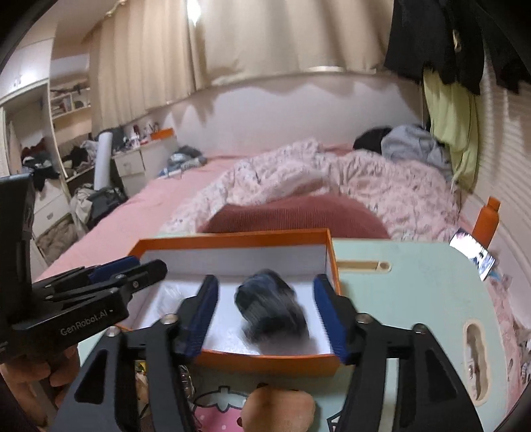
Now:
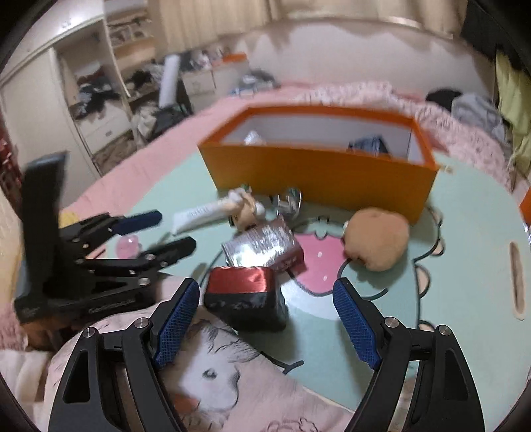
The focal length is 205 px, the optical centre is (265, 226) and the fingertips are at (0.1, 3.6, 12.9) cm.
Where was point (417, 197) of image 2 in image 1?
[327, 368]
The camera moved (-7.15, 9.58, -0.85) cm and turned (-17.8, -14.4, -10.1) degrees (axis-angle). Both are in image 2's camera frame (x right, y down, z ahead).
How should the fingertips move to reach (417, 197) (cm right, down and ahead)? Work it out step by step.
Match in image 1: (327, 368)
Lens distortion: too large to triangulate
Depth ≈ 13.0 cm
Right of the camera ≈ 12.3 cm
Down from the camera ≈ -2.3 cm
Offset = (right, down, depth) − fingertips = (12.3, -2.3, 13.0) − (0.1, 3.6, 12.9) = (12.2, -5.9, 0.1) cm
Between the fingers? no
